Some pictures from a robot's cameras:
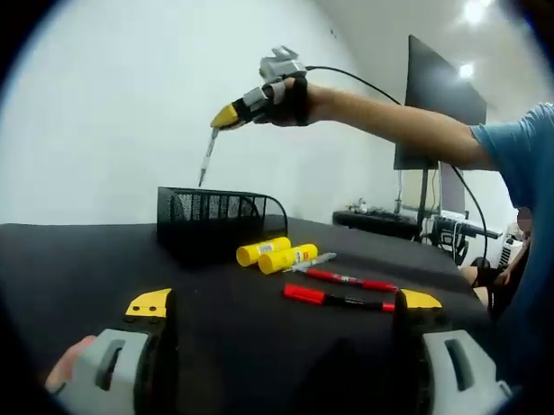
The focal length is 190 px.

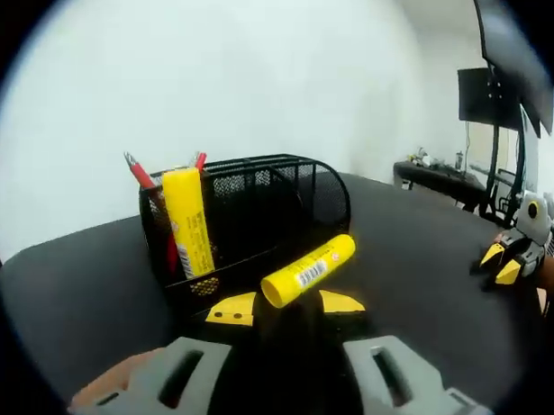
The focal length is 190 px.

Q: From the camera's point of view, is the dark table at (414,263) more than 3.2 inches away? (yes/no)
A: yes
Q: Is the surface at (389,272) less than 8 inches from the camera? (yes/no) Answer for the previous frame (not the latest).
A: no
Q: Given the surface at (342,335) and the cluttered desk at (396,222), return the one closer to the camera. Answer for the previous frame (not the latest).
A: surface at (342,335)
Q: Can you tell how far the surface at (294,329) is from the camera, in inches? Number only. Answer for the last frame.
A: 5.0
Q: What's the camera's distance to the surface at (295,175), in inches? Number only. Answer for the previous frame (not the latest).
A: 35.8
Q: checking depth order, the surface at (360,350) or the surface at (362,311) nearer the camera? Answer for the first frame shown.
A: surface at (360,350)
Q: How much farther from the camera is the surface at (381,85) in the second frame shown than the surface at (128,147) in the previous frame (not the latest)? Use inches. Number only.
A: 13.5
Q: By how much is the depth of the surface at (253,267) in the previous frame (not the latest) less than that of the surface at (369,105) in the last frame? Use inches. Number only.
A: 16.1
